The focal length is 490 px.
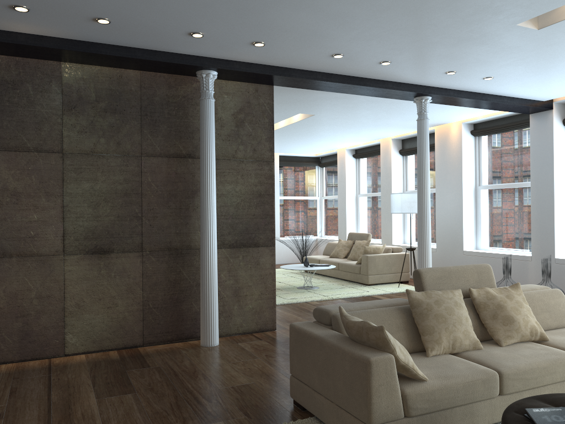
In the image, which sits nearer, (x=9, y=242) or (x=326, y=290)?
(x=9, y=242)

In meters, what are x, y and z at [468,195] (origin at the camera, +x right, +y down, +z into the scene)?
(3.42, -0.31, 8.98)

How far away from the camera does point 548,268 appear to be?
7.39 meters

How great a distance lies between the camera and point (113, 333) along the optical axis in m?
5.01

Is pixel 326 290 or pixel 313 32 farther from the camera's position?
pixel 326 290

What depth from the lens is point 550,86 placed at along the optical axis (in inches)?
250

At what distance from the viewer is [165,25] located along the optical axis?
164 inches

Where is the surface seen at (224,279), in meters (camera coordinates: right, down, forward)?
(-0.65, 0.76, 5.53)

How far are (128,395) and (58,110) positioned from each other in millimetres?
2806

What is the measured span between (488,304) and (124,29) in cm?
377

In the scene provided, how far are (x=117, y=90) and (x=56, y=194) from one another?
1.23 metres

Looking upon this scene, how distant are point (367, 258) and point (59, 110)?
6.02 metres

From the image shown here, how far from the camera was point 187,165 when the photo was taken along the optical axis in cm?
535

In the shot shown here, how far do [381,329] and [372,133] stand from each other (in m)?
7.74

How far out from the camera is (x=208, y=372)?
429cm

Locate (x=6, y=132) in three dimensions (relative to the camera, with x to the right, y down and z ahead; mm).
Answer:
(-2604, -752, 4615)

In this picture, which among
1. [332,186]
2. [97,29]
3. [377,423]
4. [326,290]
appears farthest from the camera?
[332,186]

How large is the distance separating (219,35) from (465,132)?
599 cm

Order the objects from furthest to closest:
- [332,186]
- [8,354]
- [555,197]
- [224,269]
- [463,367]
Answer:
[332,186]
[555,197]
[224,269]
[8,354]
[463,367]

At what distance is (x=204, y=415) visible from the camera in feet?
11.1

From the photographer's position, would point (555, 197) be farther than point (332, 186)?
No

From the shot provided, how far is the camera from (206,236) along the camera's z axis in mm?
5138

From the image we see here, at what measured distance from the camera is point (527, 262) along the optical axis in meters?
7.71
